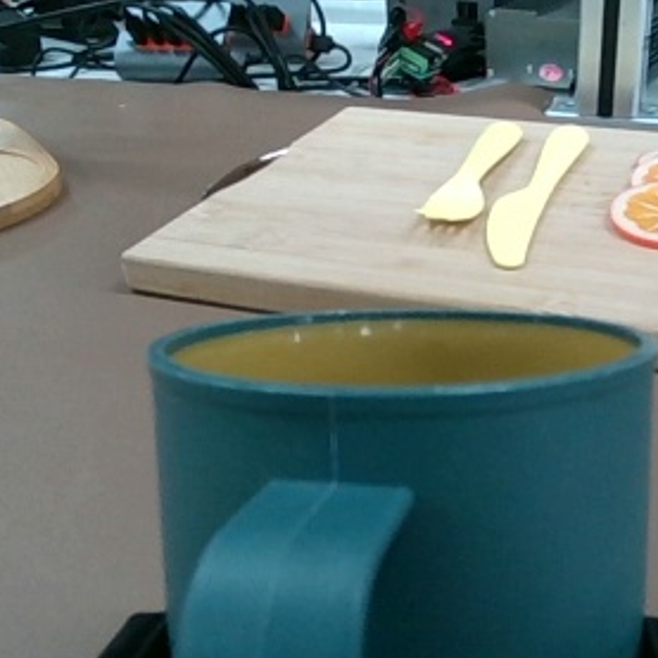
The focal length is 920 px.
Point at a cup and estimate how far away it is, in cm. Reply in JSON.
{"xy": [402, 492], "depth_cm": 10.9}
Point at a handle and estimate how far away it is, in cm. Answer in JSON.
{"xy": [276, 604], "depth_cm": 9.8}
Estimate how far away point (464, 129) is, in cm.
53.6
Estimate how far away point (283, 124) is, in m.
0.61
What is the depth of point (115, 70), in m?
0.78
